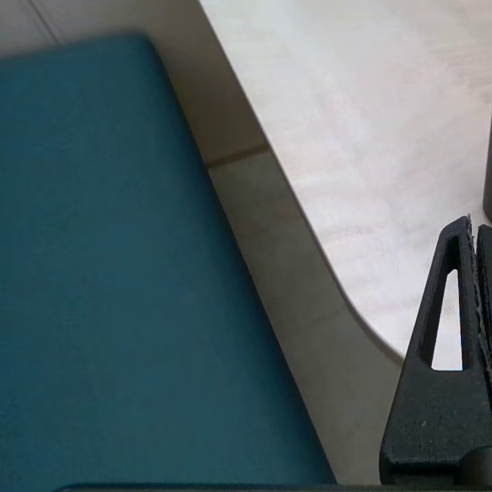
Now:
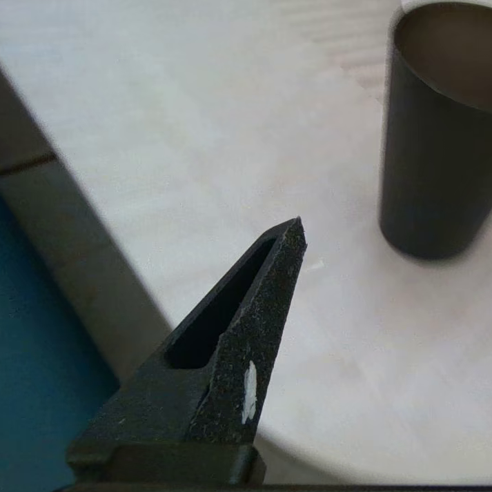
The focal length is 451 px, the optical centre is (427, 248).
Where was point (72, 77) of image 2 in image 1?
[278, 90]
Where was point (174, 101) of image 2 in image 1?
[342, 108]
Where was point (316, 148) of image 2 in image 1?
[441, 147]
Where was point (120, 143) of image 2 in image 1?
[305, 136]
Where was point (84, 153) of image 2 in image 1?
[282, 142]
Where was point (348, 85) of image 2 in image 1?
[472, 99]
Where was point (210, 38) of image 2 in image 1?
[371, 62]
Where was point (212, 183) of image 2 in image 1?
[363, 167]
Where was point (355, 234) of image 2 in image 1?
[463, 213]
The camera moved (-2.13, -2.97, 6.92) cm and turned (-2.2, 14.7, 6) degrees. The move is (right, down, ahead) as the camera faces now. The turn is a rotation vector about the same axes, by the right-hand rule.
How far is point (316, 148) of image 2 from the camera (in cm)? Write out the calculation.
In image 1: (441, 147)
Lens distortion: small
Corrected for the turn = (441, 147) rotated by (2.2, -14.7, -6) degrees = (311, 131)
Shift in y = 131 - 148 = -17 px
Pixels from centre = 131 - 248 = -117 px
Depth = (focal length × move down - pixels from centre × move ahead) / shift = (451 × (-2.97) - (-117) × 6.92) / (-17) = (-1339.47 - (-809.64)) / (-17) = -529.83 / (-17) = 31.2 cm
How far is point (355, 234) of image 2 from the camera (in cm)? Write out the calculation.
In image 1: (463, 213)
Lens distortion: small
Corrected for the turn = (463, 213) rotated by (2.2, -14.7, -6) degrees = (342, 197)
Shift in y = 197 - 234 = -37 px
Pixels from centre = 197 - 248 = -51 px
Depth = (focal length × move down - pixels from centre × move ahead) / shift = (451 × (-2.97) - (-51) × 6.92) / (-37) = (-1339.47 - (-352.92)) / (-37) = -986.55 / (-37) = 26.7 cm
